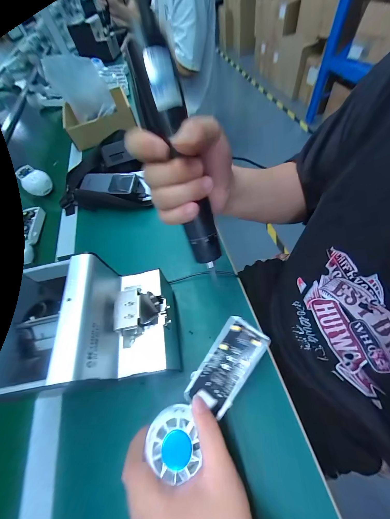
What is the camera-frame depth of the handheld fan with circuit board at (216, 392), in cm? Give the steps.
Edges: (245, 321), (158, 478)
Real size across the view ≈ 19.5 cm
Size in the image = √((245 - 158)² + (478 - 321)²) = 179 px
Focal length ≈ 200 px
Distance = focal length · real size / size in the image = 200 · 19.5 / 179 = 21.8 cm
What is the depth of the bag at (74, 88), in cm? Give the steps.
Edges: (59, 54), (99, 117)
Real size across the view ≈ 23.6 cm
Size in the image = √((99 - 59)² + (117 - 54)²) = 75 px
Distance = focal length · real size / size in the image = 200 · 23.6 / 75 = 62.9 cm
